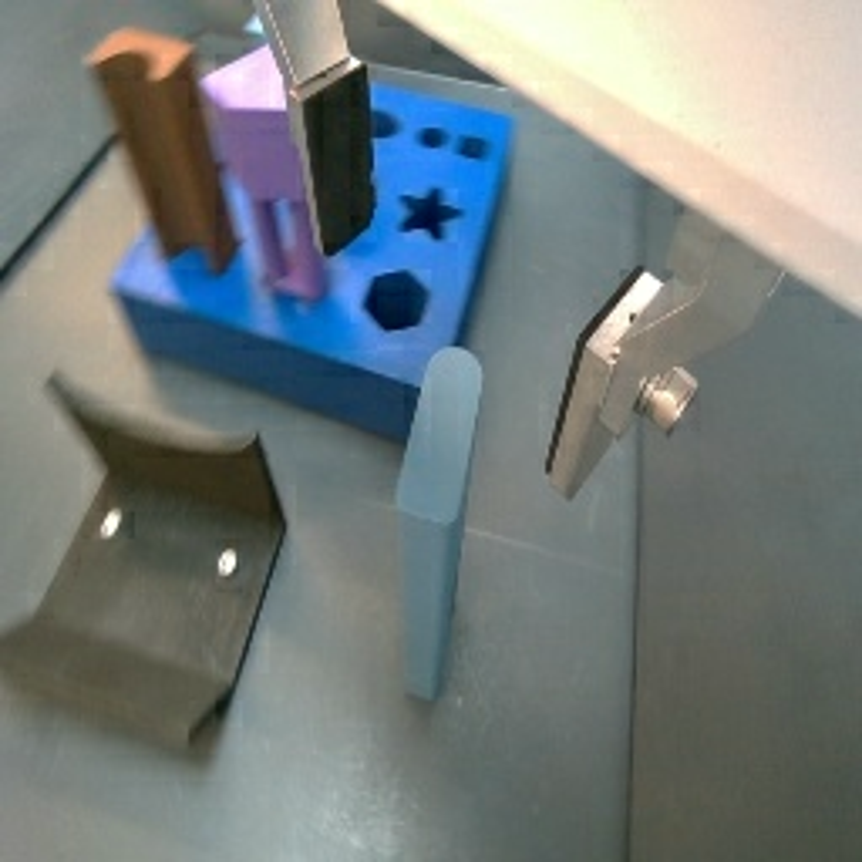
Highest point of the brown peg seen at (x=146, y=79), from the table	0.15m
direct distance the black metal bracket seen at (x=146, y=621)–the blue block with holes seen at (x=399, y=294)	0.22m
